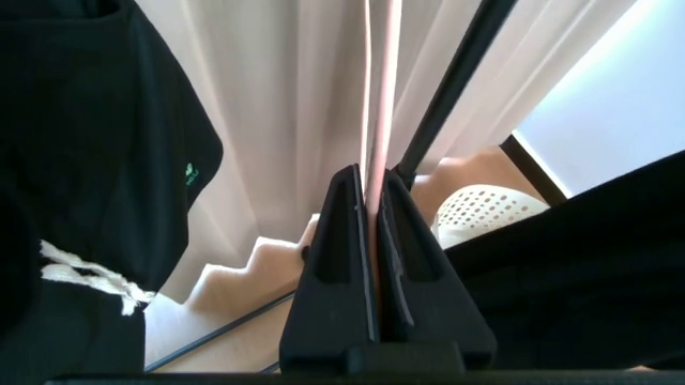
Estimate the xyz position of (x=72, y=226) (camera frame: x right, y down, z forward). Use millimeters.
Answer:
(-218, 29, 282)

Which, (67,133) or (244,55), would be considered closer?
(67,133)

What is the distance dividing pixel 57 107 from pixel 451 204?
1043mm

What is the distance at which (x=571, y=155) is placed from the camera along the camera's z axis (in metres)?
1.265

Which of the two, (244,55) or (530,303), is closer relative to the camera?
(530,303)

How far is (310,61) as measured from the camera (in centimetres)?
53.2

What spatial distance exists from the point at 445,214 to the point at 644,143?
24.25 inches

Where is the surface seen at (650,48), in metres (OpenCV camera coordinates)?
(0.837, -0.384, 0.940)

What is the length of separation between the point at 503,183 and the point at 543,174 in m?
0.149

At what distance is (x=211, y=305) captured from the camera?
113.0cm

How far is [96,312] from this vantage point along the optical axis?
0.988ft

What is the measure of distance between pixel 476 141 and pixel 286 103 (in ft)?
3.358

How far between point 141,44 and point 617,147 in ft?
4.376

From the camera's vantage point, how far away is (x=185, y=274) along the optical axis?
1.000 meters

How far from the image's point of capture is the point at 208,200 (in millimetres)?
716

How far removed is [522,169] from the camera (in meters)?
1.473

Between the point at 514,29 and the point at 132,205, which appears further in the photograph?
the point at 514,29

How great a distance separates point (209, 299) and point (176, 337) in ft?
0.464

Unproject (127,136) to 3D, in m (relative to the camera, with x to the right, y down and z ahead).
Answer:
(-0.193, -0.050, 0.317)

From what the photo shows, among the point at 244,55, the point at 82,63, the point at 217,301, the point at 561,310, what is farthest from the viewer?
the point at 217,301

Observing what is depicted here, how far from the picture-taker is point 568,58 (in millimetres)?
1057

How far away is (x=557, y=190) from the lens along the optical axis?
4.464 ft

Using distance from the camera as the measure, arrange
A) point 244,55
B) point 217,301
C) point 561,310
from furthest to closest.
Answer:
point 217,301
point 244,55
point 561,310
